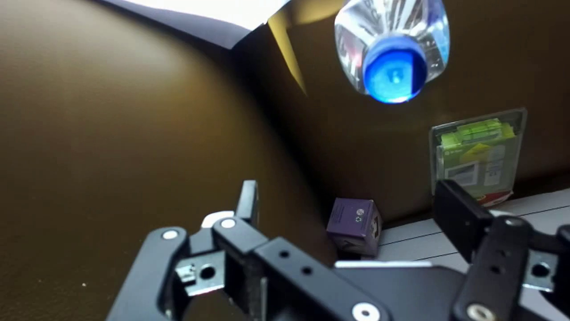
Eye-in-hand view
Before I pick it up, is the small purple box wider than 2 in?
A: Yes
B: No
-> A
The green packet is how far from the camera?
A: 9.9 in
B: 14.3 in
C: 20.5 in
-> B
